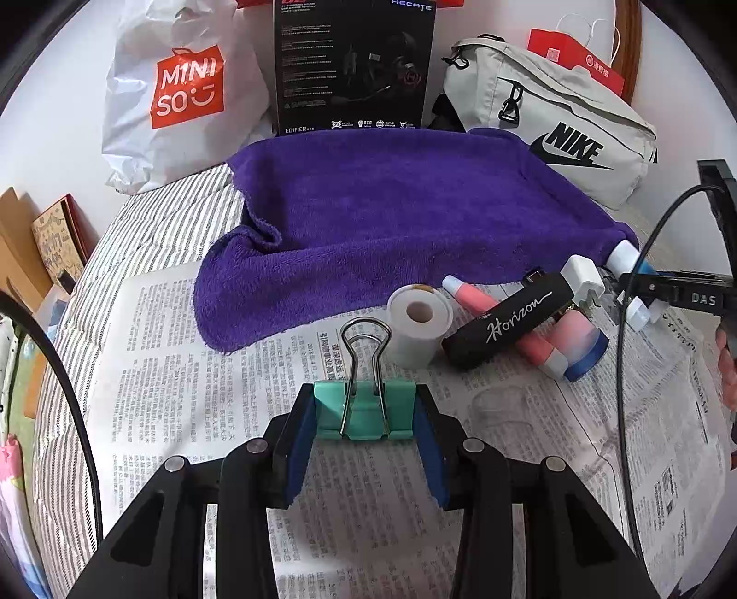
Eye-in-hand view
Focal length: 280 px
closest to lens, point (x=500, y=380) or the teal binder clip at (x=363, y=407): The teal binder clip at (x=363, y=407)
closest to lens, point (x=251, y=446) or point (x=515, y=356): Point (x=251, y=446)
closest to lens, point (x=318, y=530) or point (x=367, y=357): Point (x=318, y=530)
